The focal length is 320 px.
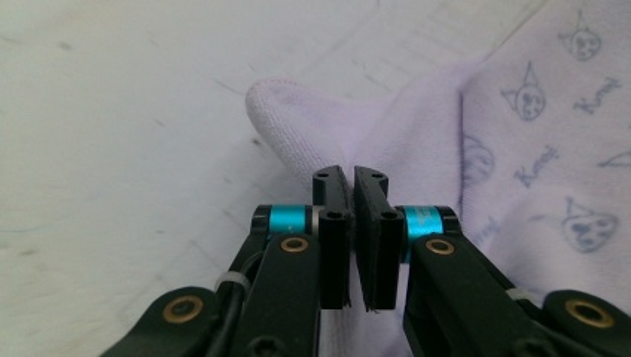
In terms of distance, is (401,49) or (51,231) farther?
(401,49)

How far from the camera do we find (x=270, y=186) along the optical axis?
16.1cm

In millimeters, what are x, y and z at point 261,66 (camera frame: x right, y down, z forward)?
(-34, -72, 207)

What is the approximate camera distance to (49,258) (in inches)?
5.59

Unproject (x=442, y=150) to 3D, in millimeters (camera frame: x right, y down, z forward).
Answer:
(66, -14, 164)

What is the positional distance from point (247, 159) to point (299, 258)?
10.9cm

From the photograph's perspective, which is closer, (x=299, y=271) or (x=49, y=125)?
(x=299, y=271)

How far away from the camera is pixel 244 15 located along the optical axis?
0.771 feet

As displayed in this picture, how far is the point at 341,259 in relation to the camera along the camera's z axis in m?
0.084

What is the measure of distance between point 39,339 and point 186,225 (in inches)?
2.68

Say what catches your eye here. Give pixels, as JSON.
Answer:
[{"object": "towel", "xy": [521, 149]}]

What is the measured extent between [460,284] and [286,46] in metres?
0.196

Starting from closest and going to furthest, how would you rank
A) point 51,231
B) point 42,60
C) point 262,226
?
point 262,226 < point 51,231 < point 42,60

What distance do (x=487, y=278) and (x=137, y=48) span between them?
239 mm

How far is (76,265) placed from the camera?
0.460 feet

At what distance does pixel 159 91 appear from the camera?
0.636ft

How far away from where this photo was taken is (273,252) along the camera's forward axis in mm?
69

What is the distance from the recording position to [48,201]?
0.156 meters
